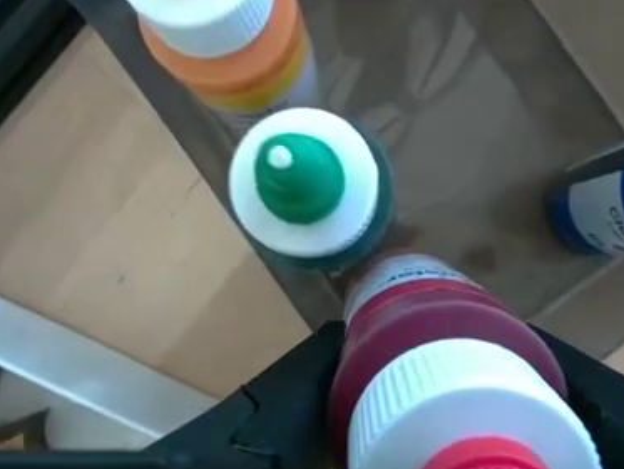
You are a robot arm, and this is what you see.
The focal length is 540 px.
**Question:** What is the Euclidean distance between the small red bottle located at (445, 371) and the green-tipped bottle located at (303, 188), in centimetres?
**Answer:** 4.3 centimetres

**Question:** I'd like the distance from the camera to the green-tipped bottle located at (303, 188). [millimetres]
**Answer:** 90 millimetres

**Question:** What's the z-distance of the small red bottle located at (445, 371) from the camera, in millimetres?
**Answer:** 57 millimetres

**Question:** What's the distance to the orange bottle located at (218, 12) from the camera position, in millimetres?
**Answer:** 102 millimetres

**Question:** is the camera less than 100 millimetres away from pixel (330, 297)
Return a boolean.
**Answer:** False

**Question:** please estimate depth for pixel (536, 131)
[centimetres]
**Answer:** 19.1 centimetres

